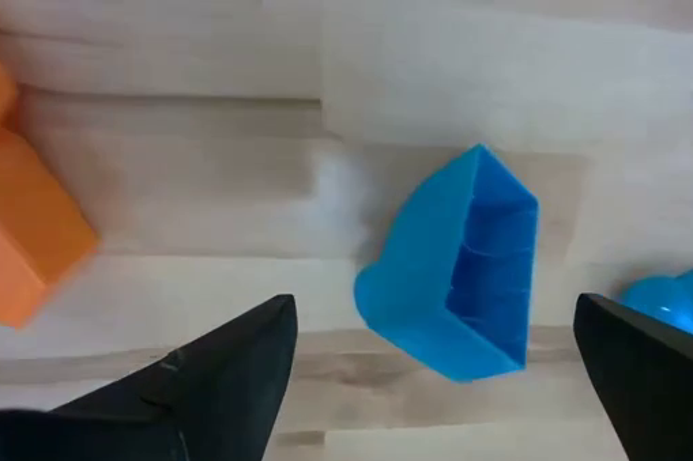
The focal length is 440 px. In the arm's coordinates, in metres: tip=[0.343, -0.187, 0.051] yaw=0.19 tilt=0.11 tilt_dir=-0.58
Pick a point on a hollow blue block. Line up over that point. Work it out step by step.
Hollow blue block: at (441, 291)
Spot straight below the gripper: (443, 297)
Offset right in the image ≈ -0.001 m
Offset up in the image ≈ 0.002 m
Image right, in the arm's axes = (cos(yaw), sin(yaw)) = (cos(0.19), sin(0.19)) = (0.982, 0.189)
Image up, in the arm's axes = (-sin(yaw), cos(yaw)) = (-0.189, 0.982)
Move = offset right × image right + offset up × image up = -0.001 × (0.982, 0.189) + 0.002 × (-0.189, 0.982) = (-0.001, 0.002) m
New position = tip + move = (0.343, -0.187) + (-0.001, 0.002) = (0.342, -0.185) m
Distance to move = √((-0.001)² + 0.002²) = 0.002 m
Lined up to begin with (within 0.02 m)? 0.002 < 0.02, so yes
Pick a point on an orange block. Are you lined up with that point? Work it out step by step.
Orange block: at (33, 237)
Spot straight below the gripper: (443, 297)
Offset right in the image ≈ -0.114 m
Offset up in the image ≈ 0.011 m
Image right, in the arm's axes = (cos(yaw), sin(yaw)) = (cos(0.19), sin(0.19)) = (0.982, 0.189)
Image up, in the arm's axes = (-sin(yaw), cos(yaw)) = (-0.189, 0.982)
Move = offset right × image right + offset up × image up = -0.114 × (0.982, 0.189) + 0.011 × (-0.189, 0.982) = (-0.114, -0.011) m
New position = tip + move = (0.343, -0.187) + (-0.114, -0.011) = (0.229, -0.198) m
Distance to move = √((-0.114)² + (-0.011)²) = 0.115 m
Lined up (within 0.02 m)? 0.115 ≥ 0.02, so no
